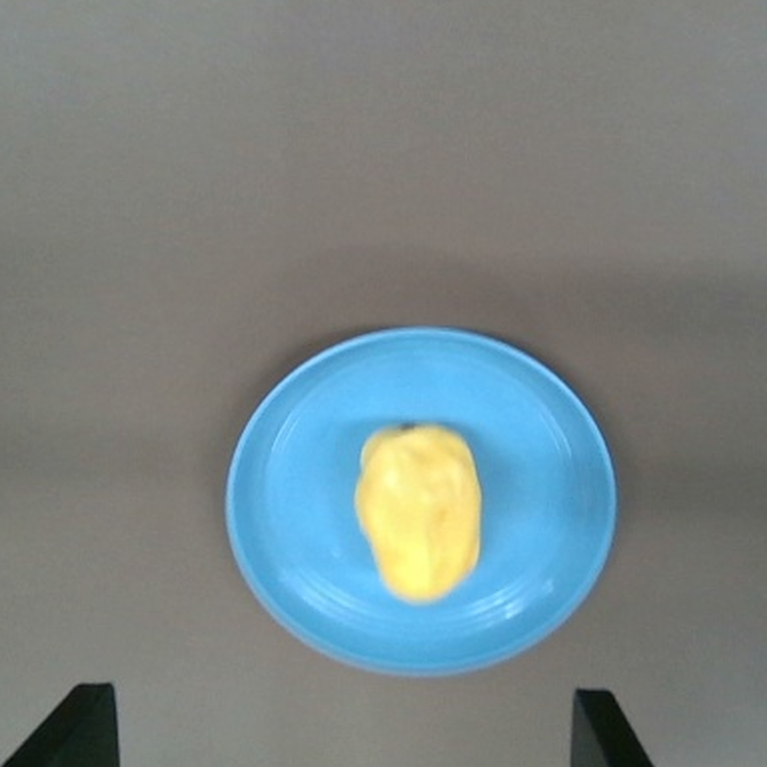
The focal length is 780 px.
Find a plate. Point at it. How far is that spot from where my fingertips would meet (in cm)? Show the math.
Where the fingertips would meet: at (351, 706), depth: about 16.4 cm
Plate: at (542, 456), depth: about 39.5 cm
Ahead = object depth - fingertip depth = 39.5 - 16.4 = 23.1 cm
Right of the fingertips: about 8.2 cm
Down from the fingertips: about -4.4 cm
Total distance = sqrt(ahead^2 + right^2 + down^2) = sqrt(23.1^2 + 8.2^2 + (-4.4)^2) = 24.9 cm
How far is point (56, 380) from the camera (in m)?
0.392
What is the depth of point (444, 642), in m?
0.434
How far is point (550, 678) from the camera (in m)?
0.458
